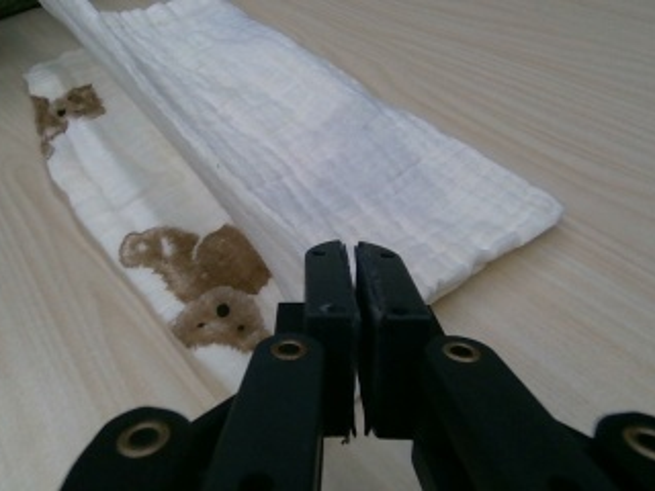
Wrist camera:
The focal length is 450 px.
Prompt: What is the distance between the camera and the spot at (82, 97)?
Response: 255 mm

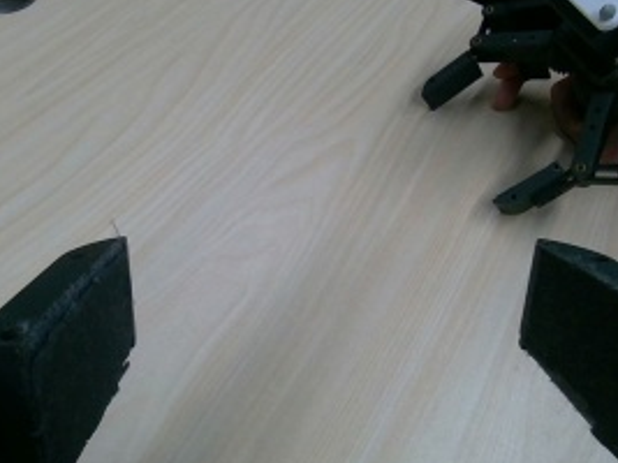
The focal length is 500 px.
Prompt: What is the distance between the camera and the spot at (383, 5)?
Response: 420 mm

